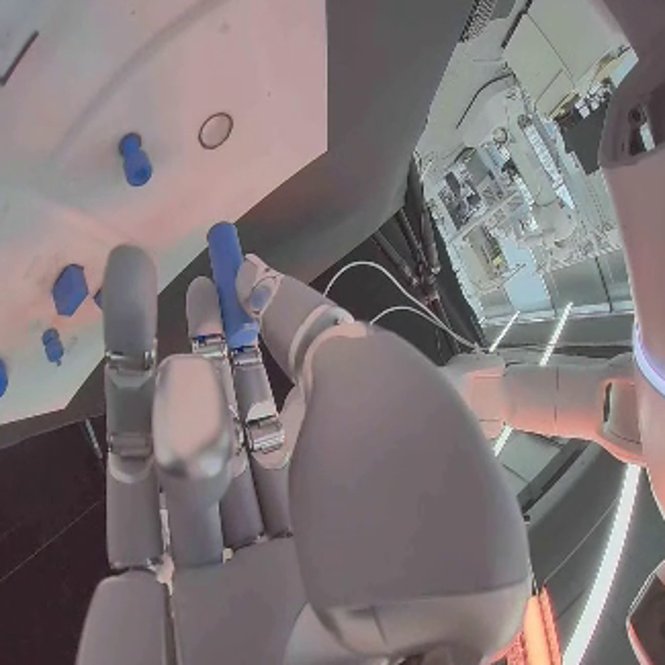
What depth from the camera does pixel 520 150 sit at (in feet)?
7.479

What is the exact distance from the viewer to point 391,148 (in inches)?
13.46

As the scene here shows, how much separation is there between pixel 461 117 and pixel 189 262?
3011mm

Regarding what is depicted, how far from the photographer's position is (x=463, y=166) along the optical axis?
120.21 inches

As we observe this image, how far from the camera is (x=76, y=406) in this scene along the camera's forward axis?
0.904 ft

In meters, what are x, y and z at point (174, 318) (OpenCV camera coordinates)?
(-0.199, -0.018, 0.318)

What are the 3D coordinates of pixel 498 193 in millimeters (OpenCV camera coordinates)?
(2049, -1416, 2996)

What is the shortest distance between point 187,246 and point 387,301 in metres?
0.574

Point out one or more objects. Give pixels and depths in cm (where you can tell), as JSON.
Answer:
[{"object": "blue cylindrical peg", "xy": [226, 281]}, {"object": "short blue pin", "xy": [134, 160], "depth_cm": 10.3}]

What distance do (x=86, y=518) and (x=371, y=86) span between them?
3.263ft

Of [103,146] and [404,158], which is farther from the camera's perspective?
[404,158]

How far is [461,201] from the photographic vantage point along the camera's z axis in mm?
3139

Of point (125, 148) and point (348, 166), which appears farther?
point (348, 166)

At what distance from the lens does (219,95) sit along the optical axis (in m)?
0.127

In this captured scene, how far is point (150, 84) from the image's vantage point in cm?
9.3

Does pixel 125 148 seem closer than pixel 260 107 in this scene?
Yes

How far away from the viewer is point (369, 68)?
0.188 m

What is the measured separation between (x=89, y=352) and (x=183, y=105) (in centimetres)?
22.7
